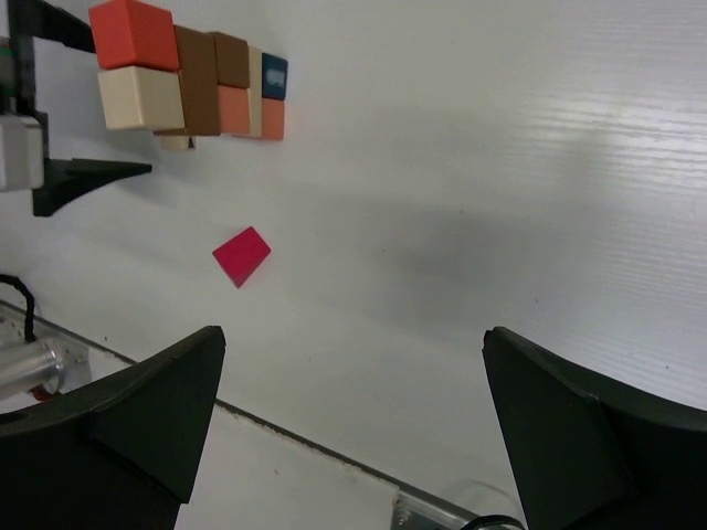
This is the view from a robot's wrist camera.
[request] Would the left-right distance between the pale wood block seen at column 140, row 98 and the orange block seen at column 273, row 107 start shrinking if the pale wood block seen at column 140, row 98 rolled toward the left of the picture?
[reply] no
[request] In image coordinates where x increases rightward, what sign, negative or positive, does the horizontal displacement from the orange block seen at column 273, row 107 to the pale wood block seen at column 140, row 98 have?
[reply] negative
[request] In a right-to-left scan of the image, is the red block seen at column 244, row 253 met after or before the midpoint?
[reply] after
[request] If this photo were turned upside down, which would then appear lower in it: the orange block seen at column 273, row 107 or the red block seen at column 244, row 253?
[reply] the orange block
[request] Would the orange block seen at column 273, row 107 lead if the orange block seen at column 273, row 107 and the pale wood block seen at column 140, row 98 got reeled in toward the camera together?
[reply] no
